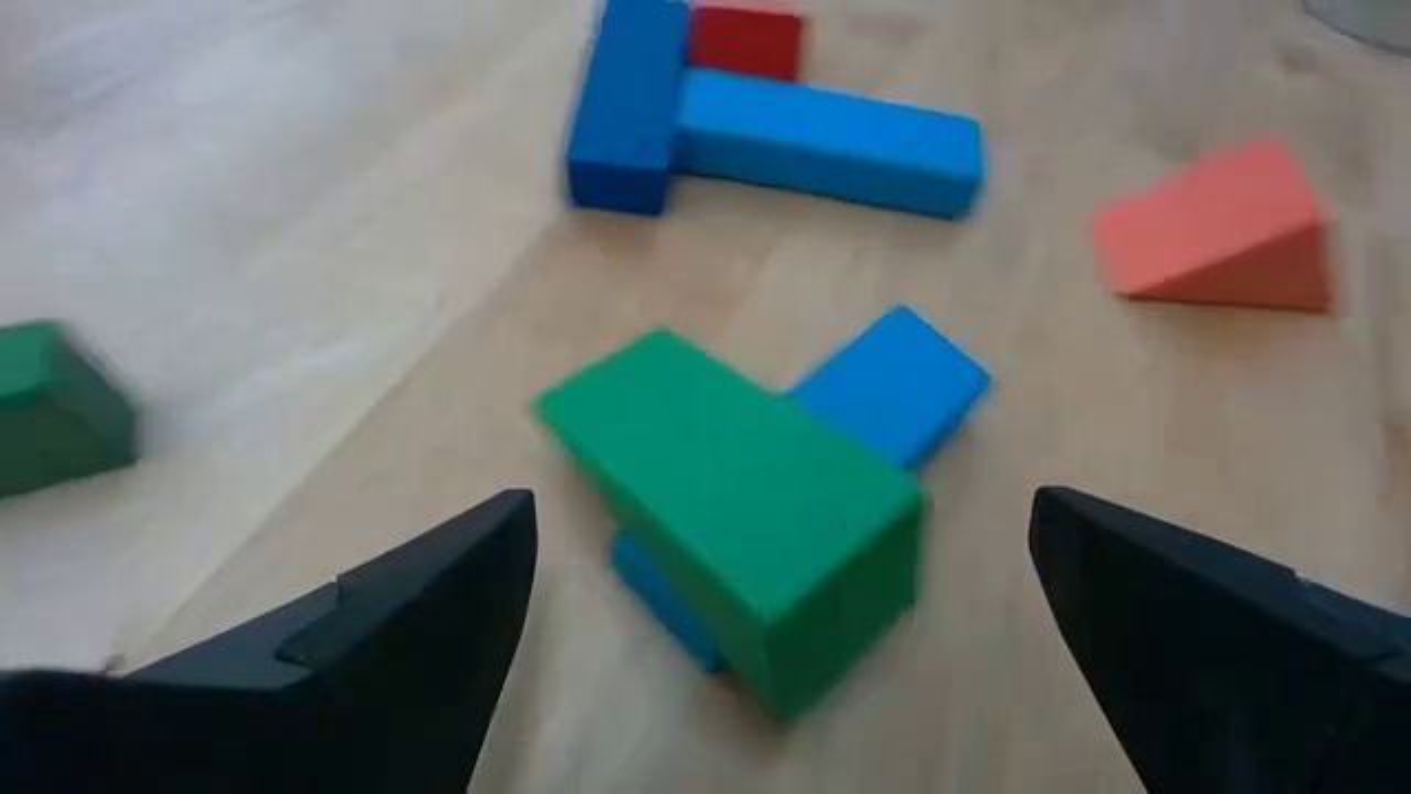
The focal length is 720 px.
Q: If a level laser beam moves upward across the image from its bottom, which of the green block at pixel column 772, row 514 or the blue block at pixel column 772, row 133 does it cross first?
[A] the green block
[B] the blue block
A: A
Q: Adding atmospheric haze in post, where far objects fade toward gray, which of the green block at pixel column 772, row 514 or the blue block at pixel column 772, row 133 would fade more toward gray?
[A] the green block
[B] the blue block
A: B
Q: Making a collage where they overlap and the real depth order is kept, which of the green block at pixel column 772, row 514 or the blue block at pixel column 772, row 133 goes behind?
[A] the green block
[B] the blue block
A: B
